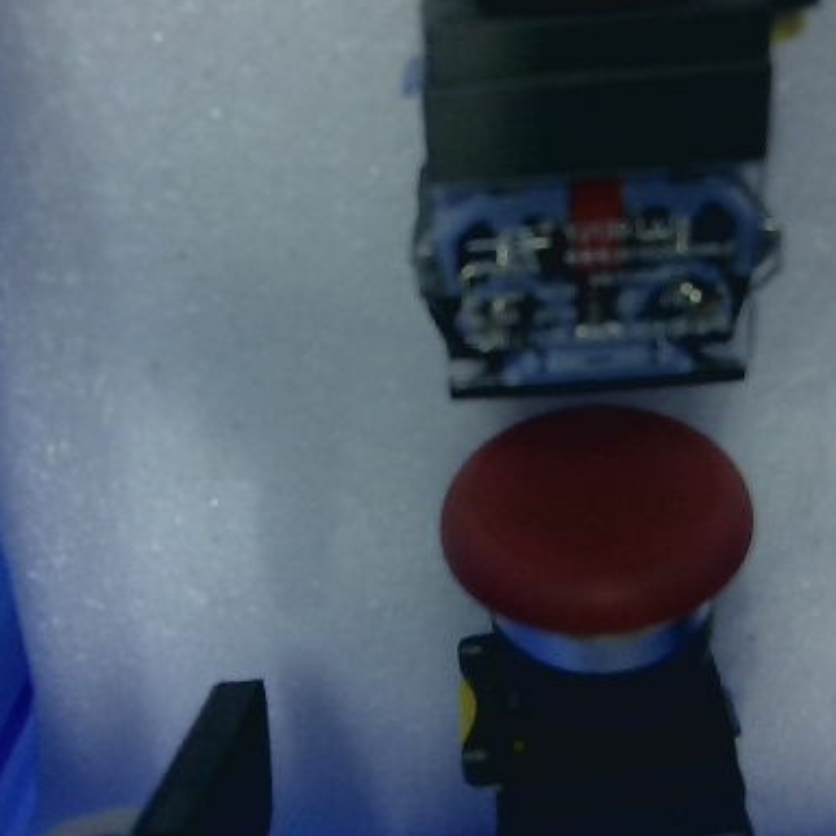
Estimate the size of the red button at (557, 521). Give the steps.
True size ≈ 3.9 cm
Edges: (443, 521), (752, 521)
Apparent size = 752 - 443 = 309 px
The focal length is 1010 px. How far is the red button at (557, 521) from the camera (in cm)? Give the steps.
Depth = focal length · true size / apparent size = 1010 · 3.9 / 309 = 12.7 cm
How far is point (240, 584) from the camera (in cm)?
15.7
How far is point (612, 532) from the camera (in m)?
0.12
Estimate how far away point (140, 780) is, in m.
0.17
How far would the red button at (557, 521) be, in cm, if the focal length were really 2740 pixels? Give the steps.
Depth = focal length · true size / apparent size = 2740 · 3.9 / 309 = 34.6 cm
